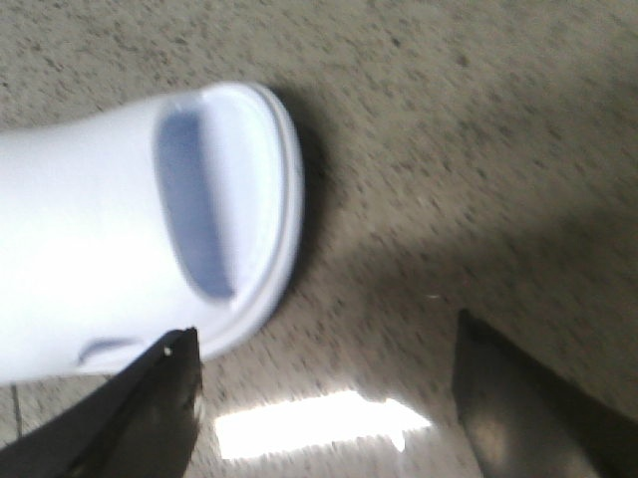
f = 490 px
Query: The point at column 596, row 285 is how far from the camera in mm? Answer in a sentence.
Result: Seen from the camera, the point at column 596, row 285 lies at a depth of 169 mm.
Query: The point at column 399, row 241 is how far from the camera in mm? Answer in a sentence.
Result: Seen from the camera, the point at column 399, row 241 lies at a depth of 192 mm.
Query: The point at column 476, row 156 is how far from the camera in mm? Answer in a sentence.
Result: Seen from the camera, the point at column 476, row 156 lies at a depth of 187 mm.
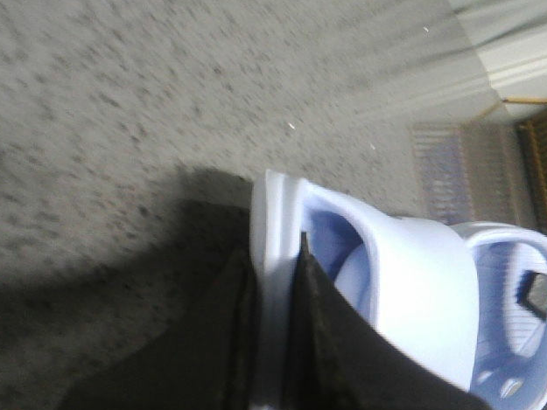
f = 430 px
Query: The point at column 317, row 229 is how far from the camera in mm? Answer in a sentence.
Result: Seen from the camera, the point at column 317, row 229 lies at a depth of 183 mm.
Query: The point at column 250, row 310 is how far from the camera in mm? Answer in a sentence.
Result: Seen from the camera, the point at column 250, row 310 lies at a depth of 105 mm.
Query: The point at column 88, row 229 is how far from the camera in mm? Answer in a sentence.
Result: Seen from the camera, the point at column 88, row 229 lies at a depth of 119 mm.
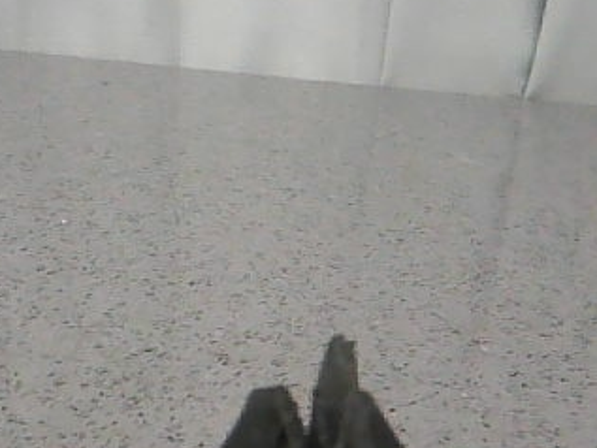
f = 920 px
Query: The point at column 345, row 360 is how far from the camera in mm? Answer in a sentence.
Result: Seen from the camera, the point at column 345, row 360 lies at a depth of 127 mm.
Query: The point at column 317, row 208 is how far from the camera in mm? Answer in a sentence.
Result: Seen from the camera, the point at column 317, row 208 lies at a depth of 493 mm.
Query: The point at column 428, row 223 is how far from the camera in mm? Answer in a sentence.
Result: Seen from the camera, the point at column 428, row 223 lies at a depth of 487 mm.
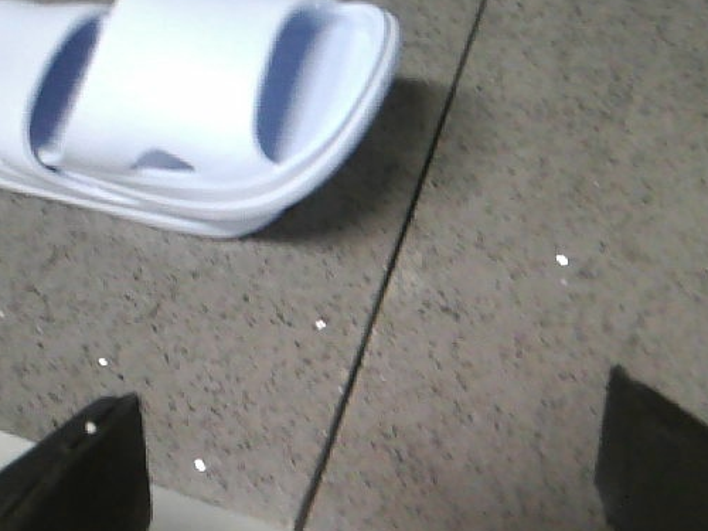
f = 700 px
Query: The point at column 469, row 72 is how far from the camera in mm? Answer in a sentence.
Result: Seen from the camera, the point at column 469, row 72 lies at a depth of 363 mm.
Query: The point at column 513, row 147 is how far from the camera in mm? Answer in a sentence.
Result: Seen from the camera, the point at column 513, row 147 lies at a depth of 342 mm.
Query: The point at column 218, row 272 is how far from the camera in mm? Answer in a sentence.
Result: Seen from the camera, the point at column 218, row 272 lies at a depth of 339 mm.
